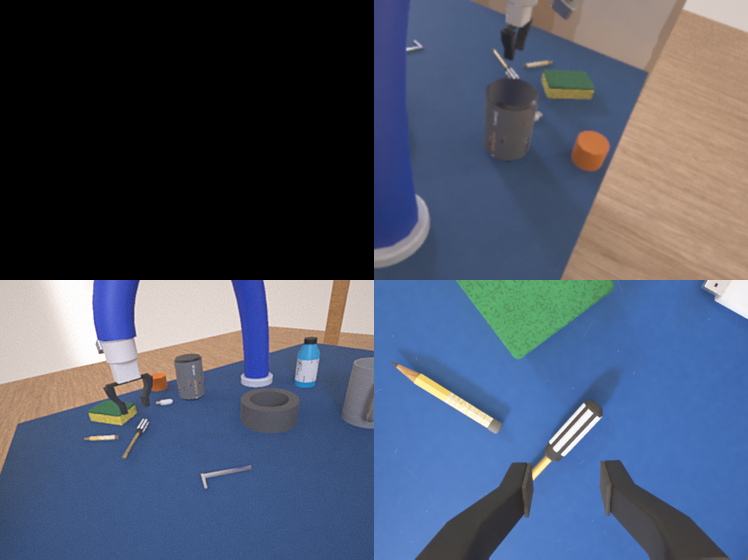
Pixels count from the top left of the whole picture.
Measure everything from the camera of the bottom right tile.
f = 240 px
The straight-line distance between the pencil seen at column 450, row 399 and the USB stick seen at column 730, row 294 is 188mm.
The screwdriver seen at column 569, row 434 and point column 680, row 498 sit about 122mm from each other.
Between point column 680, row 498 and point column 609, row 299, the greater distance from the camera belongs to point column 680, row 498.
The depth of the screwdriver seen at column 569, row 434 is 167mm.
Point column 455, row 448 and point column 724, row 502 are 236mm apart.
The distance between the lens and the USB stick seen at column 730, row 294 is 139mm.
Point column 455, row 448 has a depth from the camera of 191mm.
When point column 724, row 502 and point column 681, row 310 are compared by camera distance, the farther is point column 724, row 502.
